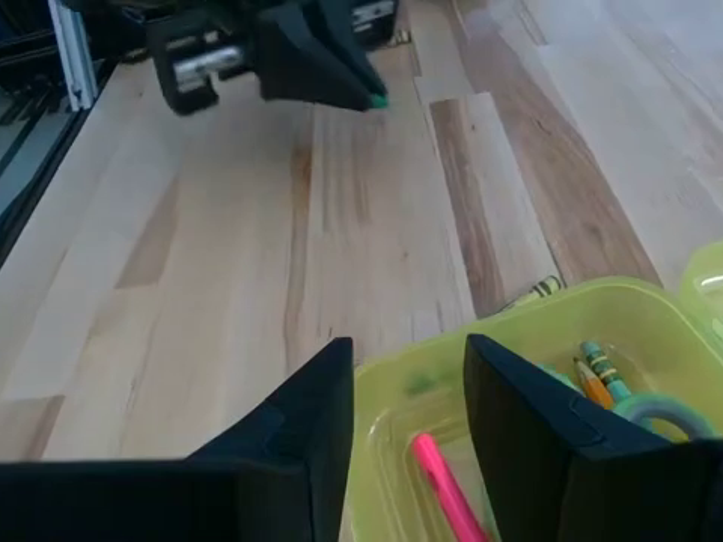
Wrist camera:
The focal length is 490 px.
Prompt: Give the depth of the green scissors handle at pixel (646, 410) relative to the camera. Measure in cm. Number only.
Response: 17.6

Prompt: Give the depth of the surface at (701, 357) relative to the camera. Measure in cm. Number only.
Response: 18.0

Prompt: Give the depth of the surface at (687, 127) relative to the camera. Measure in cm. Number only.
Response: 28.8

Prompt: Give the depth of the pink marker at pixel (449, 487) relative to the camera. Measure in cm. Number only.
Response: 18.1

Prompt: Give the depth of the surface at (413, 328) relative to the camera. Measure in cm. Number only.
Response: 24.0

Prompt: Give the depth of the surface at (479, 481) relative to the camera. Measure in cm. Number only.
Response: 18.8

